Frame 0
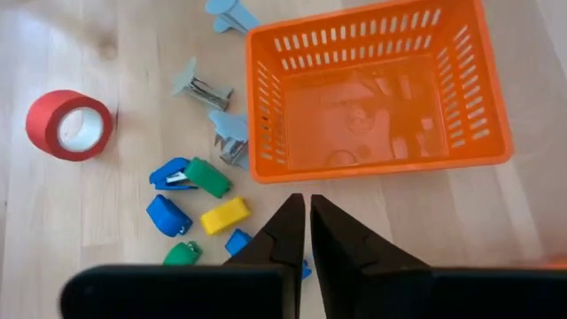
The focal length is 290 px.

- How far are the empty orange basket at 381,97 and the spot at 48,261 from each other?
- It's about 34.2 centimetres.
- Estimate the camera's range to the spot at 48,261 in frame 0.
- Estimated at 27.5 centimetres.
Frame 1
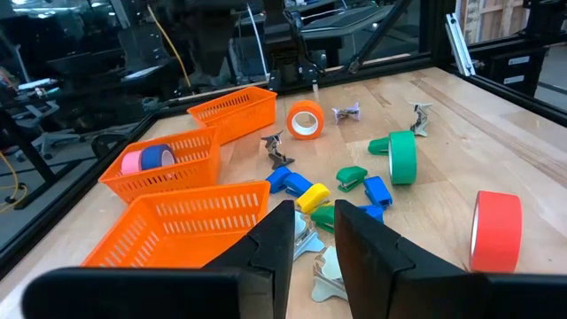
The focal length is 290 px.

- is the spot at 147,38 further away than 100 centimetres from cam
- yep
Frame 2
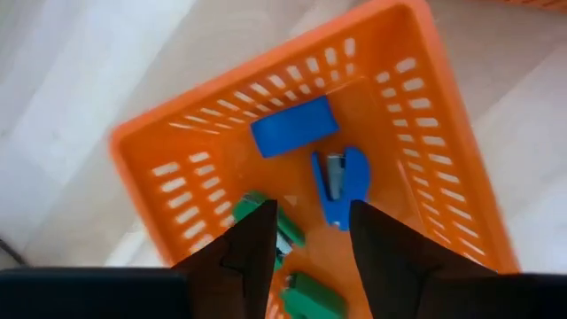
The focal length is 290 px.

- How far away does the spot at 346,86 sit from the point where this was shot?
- Depth: 13.9 centimetres.
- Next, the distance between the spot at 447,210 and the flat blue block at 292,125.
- I'd say 7.2 centimetres.
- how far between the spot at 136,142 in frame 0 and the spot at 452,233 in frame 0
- About 28.1 centimetres.
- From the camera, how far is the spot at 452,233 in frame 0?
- Roughly 20.5 centimetres.
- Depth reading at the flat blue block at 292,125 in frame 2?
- I'd estimate 12.4 centimetres.
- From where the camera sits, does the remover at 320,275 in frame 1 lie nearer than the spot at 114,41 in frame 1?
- yep
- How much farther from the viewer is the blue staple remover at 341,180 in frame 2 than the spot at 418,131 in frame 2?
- Approximately 2.4 centimetres.
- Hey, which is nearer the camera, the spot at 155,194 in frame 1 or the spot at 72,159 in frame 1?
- The spot at 155,194 in frame 1 is closest.
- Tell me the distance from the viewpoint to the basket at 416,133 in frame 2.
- That's 11.2 centimetres.
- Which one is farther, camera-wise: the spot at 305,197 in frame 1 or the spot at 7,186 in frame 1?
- The spot at 7,186 in frame 1 lies farther out.
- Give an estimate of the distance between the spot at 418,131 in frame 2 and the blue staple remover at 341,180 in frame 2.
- The distance is about 4.0 centimetres.
